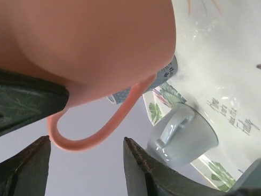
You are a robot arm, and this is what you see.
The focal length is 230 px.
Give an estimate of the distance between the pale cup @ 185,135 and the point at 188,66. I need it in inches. ~3.8 inches
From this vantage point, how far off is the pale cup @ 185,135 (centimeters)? ~32.2 centimeters
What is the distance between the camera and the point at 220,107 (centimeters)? ~28.2 centimeters
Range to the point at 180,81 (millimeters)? ~318 millimeters
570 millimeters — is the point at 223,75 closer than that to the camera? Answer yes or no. yes
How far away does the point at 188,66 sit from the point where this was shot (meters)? ~0.279 meters
